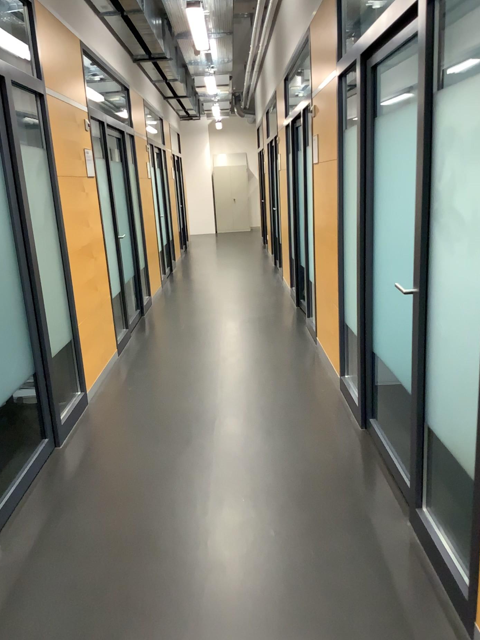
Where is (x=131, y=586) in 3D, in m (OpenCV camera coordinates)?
(-0.41, 1.02, 2.10)

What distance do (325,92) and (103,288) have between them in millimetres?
2218

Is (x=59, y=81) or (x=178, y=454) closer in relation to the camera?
(x=178, y=454)

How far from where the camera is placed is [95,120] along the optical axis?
4386 mm

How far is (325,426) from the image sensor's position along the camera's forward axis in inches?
132

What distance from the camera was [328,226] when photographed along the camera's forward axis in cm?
395

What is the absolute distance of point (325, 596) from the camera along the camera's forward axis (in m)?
2.00

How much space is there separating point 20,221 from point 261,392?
1994mm

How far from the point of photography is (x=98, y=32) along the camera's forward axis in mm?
4710

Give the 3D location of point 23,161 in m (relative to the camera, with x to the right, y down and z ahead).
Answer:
(-1.21, -0.88, 3.05)

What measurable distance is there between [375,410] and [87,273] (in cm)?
224

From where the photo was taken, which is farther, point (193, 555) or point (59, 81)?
point (59, 81)

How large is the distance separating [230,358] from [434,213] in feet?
9.76

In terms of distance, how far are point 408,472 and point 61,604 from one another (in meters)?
1.52

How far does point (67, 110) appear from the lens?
359 centimetres

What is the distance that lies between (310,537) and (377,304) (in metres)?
1.21

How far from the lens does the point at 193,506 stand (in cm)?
260

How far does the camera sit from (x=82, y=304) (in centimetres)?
387

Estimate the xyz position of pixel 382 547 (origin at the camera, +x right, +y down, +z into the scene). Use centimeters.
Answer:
(58, 93, 224)

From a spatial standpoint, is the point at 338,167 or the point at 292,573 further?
the point at 338,167

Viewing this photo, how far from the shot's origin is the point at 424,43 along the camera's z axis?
1878 millimetres

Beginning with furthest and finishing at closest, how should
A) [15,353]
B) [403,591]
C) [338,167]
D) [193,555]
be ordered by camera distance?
[338,167]
[15,353]
[193,555]
[403,591]

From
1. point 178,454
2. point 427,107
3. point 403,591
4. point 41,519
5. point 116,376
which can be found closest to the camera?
point 427,107
